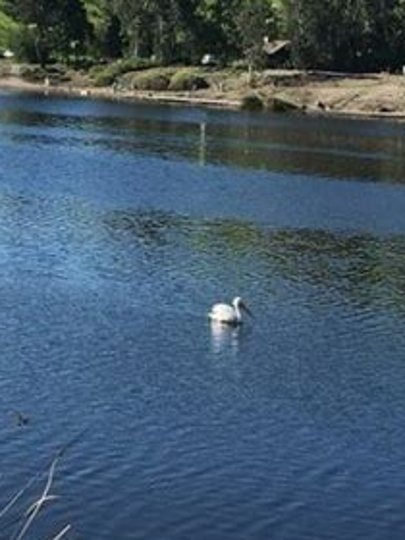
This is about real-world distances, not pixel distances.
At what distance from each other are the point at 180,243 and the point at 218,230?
415 centimetres

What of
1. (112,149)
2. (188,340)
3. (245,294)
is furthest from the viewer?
(112,149)

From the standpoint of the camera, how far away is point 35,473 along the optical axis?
57.3 feet

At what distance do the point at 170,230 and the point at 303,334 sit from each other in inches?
605

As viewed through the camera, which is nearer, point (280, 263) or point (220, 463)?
point (220, 463)

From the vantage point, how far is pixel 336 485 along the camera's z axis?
18516mm

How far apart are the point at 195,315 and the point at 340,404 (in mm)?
7424

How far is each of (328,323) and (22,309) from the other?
6.84 meters

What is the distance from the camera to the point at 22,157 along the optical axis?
67.4 meters

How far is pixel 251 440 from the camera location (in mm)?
20313

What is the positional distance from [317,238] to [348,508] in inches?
1072

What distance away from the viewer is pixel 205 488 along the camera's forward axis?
17721 mm

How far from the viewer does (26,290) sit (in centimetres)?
3111

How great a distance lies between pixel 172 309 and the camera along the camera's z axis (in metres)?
30.4

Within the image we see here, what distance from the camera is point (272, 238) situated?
43.7m

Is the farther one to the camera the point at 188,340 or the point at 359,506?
the point at 188,340

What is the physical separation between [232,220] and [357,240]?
16.9 ft

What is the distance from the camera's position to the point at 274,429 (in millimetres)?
21103

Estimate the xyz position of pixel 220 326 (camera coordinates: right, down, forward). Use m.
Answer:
(0.38, 1.19, 28.27)

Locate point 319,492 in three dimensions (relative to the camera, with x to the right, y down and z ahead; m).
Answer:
(1.56, 2.98, 18.10)

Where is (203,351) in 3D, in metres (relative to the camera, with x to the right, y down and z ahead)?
(0.02, 1.58, 26.10)

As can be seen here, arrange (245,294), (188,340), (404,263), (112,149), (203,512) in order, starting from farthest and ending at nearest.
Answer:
(112,149) → (404,263) → (245,294) → (188,340) → (203,512)
